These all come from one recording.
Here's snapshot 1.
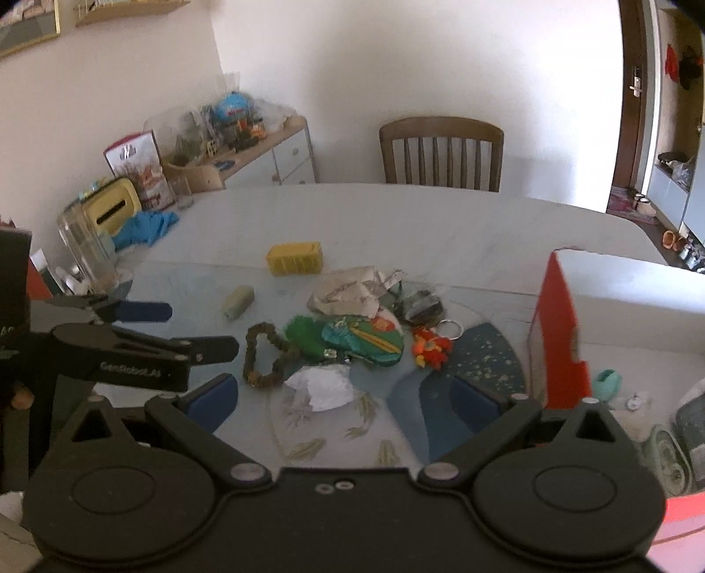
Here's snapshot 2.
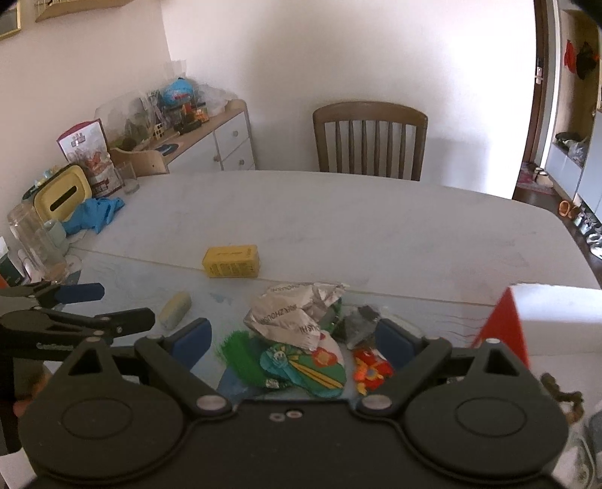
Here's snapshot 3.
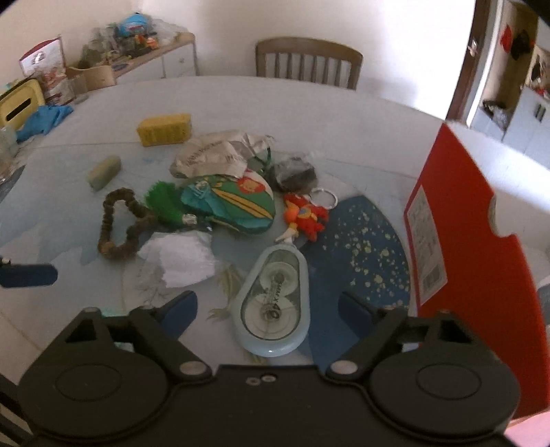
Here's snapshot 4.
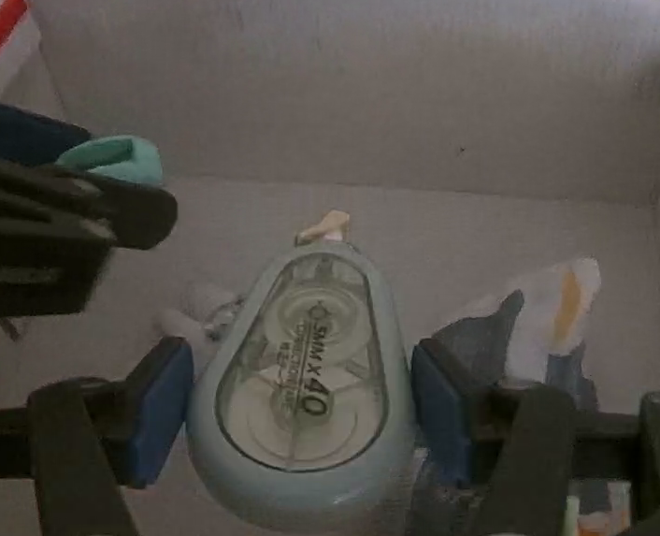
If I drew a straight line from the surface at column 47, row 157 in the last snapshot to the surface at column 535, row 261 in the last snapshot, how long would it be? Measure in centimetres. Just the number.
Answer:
19.4
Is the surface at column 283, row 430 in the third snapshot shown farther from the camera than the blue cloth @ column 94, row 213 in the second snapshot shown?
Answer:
Nope.
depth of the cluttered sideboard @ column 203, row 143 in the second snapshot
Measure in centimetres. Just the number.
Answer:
86.8
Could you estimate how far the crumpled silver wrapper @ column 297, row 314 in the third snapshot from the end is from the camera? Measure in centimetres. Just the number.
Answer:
25.7
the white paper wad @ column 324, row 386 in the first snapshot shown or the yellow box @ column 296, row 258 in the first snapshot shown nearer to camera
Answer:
white paper wad
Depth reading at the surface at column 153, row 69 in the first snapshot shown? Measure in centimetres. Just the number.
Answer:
78.4
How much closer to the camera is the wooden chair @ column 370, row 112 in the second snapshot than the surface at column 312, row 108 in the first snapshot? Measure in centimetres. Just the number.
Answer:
21.5
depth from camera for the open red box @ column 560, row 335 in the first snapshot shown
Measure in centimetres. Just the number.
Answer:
20.5
